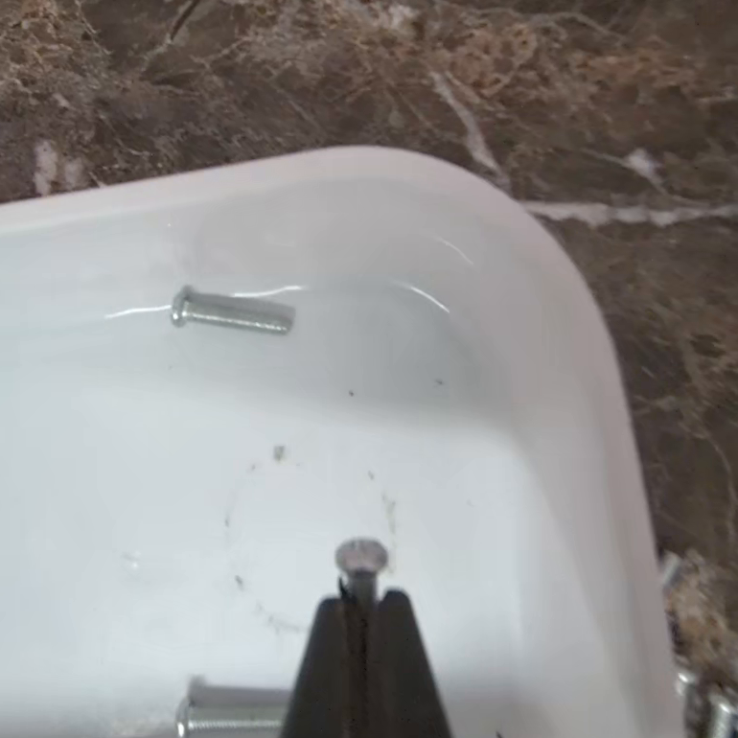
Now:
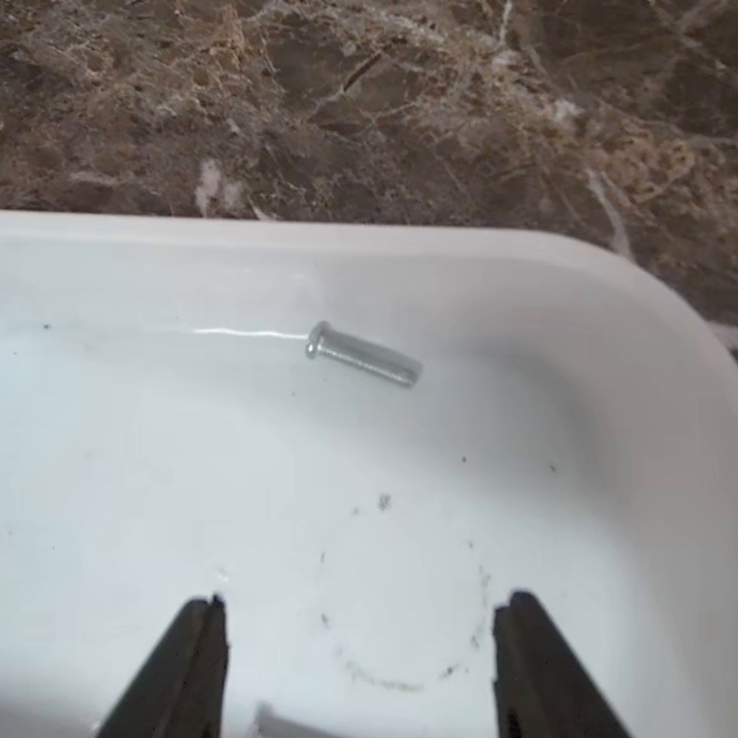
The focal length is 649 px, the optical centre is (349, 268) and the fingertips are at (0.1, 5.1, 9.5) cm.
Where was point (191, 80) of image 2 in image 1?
[7, 60]
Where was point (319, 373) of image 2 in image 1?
[193, 339]
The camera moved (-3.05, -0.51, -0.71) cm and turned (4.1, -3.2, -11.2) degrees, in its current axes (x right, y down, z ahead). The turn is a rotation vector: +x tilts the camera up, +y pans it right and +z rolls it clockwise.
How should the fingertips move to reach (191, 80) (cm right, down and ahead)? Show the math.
Same point in image 1: (7, 60)
Lens distortion: small
Without the rotation = (7, 60) rotated by (-4.1, 3.2, 11.2) degrees = (99, 59)
Parallax in x = 99 − 191 = -92 px
Pixels from centre = 99 − 349 = -250 px
Depth = (focal length × move right − pixels from centre × move ahead) ÷ parallax = (649 × (-3.05) − (-250) × (-0.71)) ÷ (-92) = (-1979.45 − 177.5) ÷ (-92) = -2156.95 ÷ (-92) = 23.4 cm
Right of the camera ≈ -5.8 cm
Down from the camera ≈ -6.4 cm
Offset = (right, down, depth) − fingertips = (-5.8, -6.4, 23.4) − (0.1, 5.1, 9.5) = (-5.9, -11.5, 13.9) cm
Is that point where the fingertips would close? no
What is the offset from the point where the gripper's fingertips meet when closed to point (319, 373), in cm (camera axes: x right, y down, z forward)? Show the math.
Same point in image 1: (193, 339)
Lens distortion: small
Without the rotation = (193, 339) rotated by (-4.1, 3.2, 11.2) degrees = (214, 357)
Parallax in x = 214 − 319 = -105 px
Pixels from centre = 214 − 349 = -135 px
Depth = (focal length × move right − pixels from centre × move ahead) ÷ parallax = (649 × (-3.05) − (-135) × (-0.71)) ÷ (-105) = (-1979.45 − 95.85) ÷ (-105) = -2075.3 ÷ (-105) = 19.8 cm
Right of the camera ≈ -0.9 cm
Down from the camera ≈ 3.0 cm
Offset = (right, down, depth) − fingertips = (-0.9, 3.0, 19.8) − (0.1, 5.1, 9.5) = (-1.0, -2.1, 10.3) cm
Is that point where the fingertips would close? no
